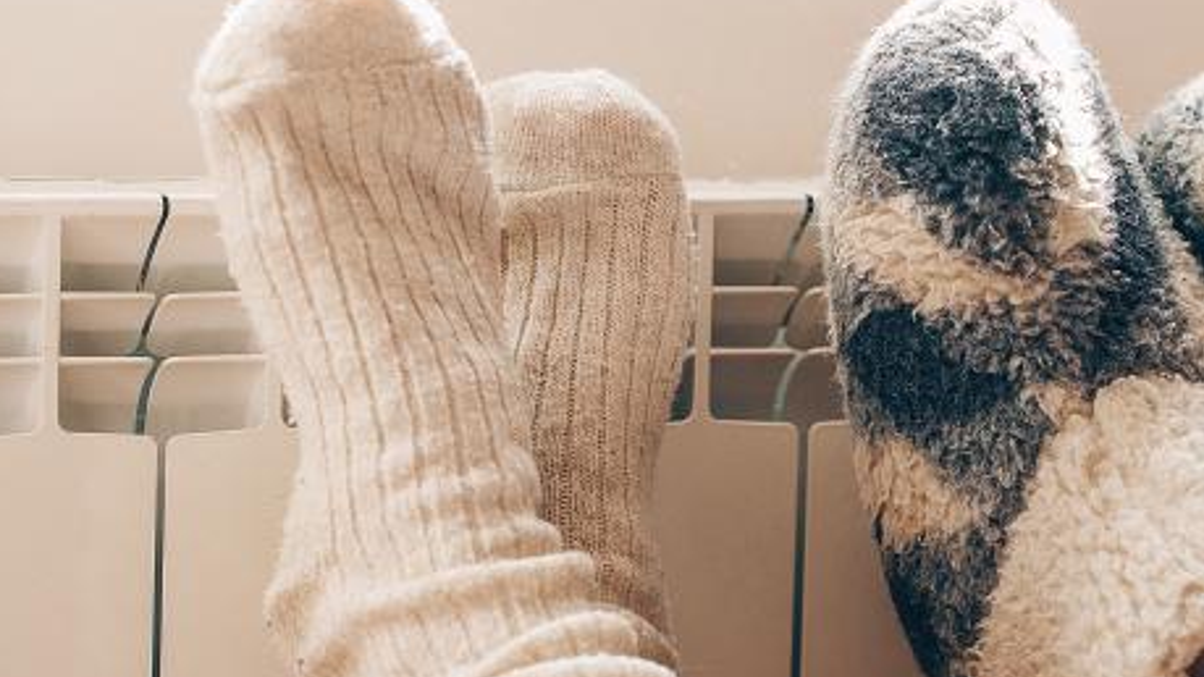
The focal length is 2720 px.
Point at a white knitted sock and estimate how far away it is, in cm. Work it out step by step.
Location: (594, 308)
Edge pixels: (578, 72), (625, 607)
Span in the image = √((625 − 578)² + (607 − 72)²) = 537 px
Physical span ≈ 16.9 cm
Depth = focal length × physical span / span in the image = 2720 × 16.9 / 537 = 85.6 cm
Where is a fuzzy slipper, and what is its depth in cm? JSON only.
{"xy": [1066, 439], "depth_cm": 81.0}
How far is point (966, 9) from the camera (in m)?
0.82
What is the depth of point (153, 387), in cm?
81.9
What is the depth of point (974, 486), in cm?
82.0
